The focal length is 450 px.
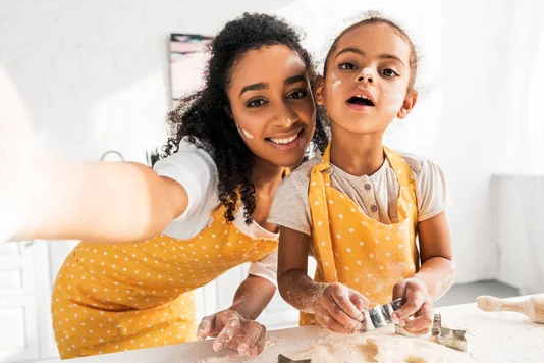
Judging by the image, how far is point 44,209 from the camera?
299 mm

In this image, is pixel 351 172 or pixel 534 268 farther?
pixel 534 268

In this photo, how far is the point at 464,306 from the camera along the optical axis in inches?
31.3

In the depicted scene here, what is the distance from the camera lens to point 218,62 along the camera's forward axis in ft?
3.08

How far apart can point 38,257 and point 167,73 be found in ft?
3.94

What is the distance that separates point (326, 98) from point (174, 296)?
62cm

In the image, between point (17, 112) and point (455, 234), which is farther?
point (455, 234)

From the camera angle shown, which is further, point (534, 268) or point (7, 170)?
point (534, 268)

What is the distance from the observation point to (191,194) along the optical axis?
64 cm

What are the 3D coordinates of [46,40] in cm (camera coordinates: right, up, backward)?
(-119, 74, -236)

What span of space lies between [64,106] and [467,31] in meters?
2.80

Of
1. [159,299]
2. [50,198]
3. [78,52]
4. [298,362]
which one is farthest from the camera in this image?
[78,52]

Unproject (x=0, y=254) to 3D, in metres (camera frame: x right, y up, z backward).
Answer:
(-1.27, -0.34, -2.10)

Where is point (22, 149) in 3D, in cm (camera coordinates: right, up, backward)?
(-14, 2, -25)

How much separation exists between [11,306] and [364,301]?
2104 millimetres

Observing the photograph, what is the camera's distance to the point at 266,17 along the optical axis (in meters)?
0.96

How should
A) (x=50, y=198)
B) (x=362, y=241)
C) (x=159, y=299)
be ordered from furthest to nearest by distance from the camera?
1. (x=159, y=299)
2. (x=362, y=241)
3. (x=50, y=198)

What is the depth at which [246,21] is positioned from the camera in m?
0.95

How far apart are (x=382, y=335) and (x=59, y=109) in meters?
2.26

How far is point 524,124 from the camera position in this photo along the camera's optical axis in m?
3.07

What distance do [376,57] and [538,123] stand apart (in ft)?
8.73

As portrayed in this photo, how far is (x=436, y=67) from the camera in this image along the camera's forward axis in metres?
3.26

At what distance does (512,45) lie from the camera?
3201 mm
